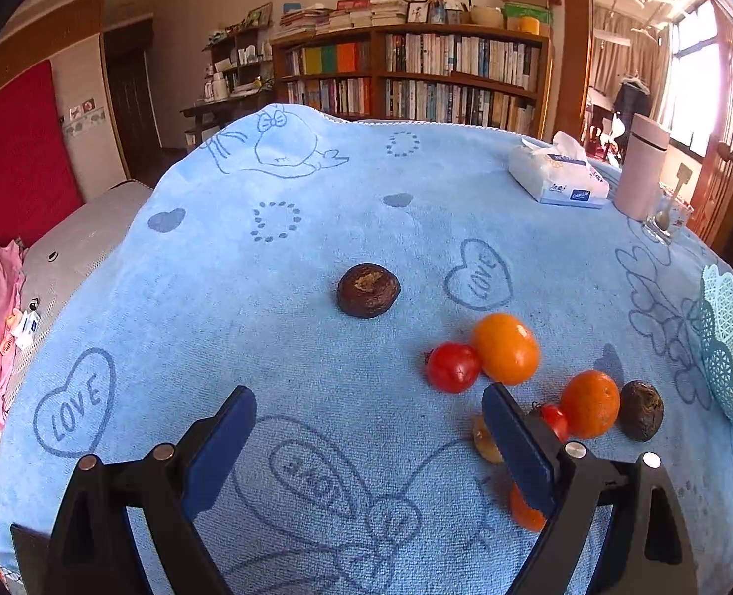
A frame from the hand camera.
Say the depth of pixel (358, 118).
approximately 1489 millimetres
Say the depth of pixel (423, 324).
approximately 197 millimetres
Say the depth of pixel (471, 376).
approximately 154 millimetres
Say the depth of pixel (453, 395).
approximately 162 millimetres
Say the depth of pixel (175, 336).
approximately 170 millimetres
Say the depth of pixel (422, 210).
approximately 290 millimetres
